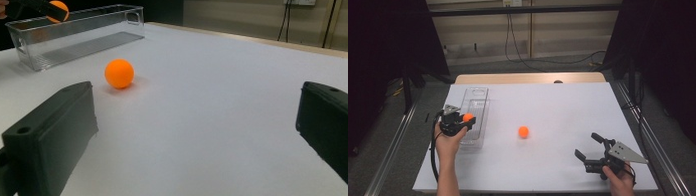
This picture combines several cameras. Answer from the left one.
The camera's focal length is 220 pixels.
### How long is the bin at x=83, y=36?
Maybe 0.255 m.

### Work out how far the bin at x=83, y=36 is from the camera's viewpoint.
Around 0.415 m.

